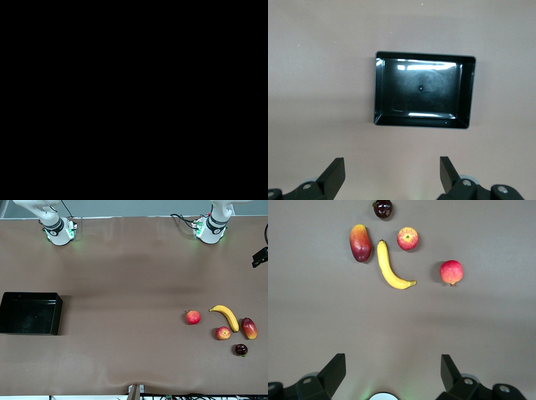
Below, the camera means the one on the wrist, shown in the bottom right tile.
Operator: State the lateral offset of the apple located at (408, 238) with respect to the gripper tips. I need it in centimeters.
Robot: Looks like 2.4 centimeters right.
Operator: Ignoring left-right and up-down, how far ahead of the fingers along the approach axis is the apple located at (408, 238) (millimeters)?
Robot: Roughly 366 millimeters ahead of the tips.
